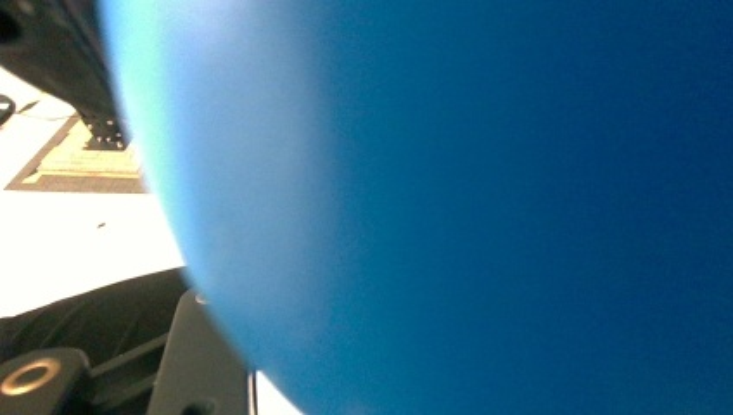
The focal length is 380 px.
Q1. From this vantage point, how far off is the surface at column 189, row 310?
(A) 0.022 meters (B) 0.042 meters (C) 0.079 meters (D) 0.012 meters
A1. (C) 0.079 meters

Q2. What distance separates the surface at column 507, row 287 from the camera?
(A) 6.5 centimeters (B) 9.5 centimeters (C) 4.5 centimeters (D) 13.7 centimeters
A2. (C) 4.5 centimeters

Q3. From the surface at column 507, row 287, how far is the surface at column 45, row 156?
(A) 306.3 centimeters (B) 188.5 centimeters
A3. (B) 188.5 centimeters

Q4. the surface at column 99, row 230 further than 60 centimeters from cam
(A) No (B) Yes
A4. (B) Yes

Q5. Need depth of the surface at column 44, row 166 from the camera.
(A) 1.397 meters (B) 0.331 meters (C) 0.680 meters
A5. (A) 1.397 meters

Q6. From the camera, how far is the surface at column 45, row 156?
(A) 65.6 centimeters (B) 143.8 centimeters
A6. (B) 143.8 centimeters

